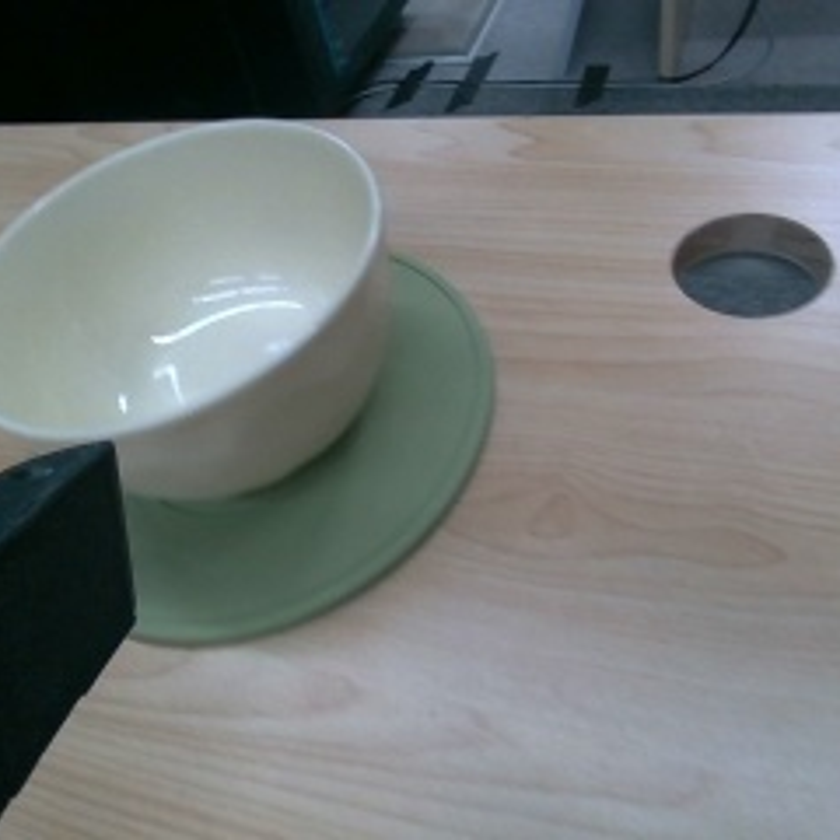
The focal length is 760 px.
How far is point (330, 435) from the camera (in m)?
0.215
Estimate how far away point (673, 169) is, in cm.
28.4
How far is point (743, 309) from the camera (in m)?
0.242
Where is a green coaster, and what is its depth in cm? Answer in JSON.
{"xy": [250, 561], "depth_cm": 21.5}
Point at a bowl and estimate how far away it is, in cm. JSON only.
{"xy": [166, 323], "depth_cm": 26.9}
